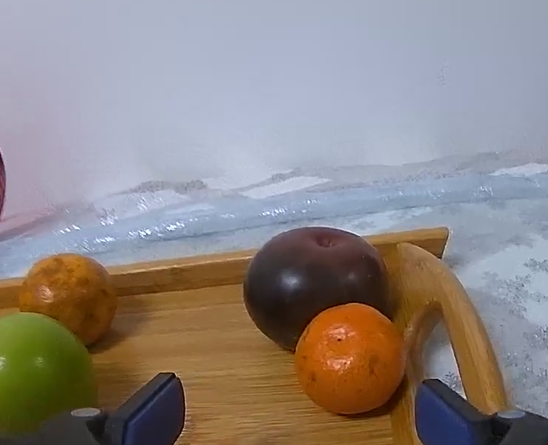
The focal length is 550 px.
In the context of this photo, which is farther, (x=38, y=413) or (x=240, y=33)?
(x=240, y=33)

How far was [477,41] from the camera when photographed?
1.854ft

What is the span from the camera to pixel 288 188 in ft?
1.842

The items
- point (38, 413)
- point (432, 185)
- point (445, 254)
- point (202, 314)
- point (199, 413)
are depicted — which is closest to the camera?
point (38, 413)

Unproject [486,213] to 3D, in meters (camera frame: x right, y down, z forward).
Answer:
(0.153, -0.007, 0.379)

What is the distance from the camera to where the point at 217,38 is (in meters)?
0.607

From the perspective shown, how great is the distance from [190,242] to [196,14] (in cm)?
31.0

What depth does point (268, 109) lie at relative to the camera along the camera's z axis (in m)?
0.630

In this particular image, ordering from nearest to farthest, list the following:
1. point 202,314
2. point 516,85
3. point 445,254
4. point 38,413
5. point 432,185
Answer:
point 38,413 < point 202,314 < point 445,254 < point 432,185 < point 516,85

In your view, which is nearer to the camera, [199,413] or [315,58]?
[199,413]

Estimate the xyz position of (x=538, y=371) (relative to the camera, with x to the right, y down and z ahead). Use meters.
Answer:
(0.113, 0.063, 0.212)

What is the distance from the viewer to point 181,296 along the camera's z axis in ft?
1.034

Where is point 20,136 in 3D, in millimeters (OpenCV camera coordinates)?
(-342, -118, 685)

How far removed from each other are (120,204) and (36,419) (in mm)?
403

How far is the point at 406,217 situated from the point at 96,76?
1.431 feet

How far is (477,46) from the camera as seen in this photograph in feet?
1.859

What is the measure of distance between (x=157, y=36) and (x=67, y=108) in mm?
152

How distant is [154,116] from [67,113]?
120 mm

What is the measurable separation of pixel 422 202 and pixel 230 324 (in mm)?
207

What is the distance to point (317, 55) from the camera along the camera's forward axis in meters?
0.598

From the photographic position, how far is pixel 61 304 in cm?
26.1

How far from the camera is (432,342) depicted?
0.738ft
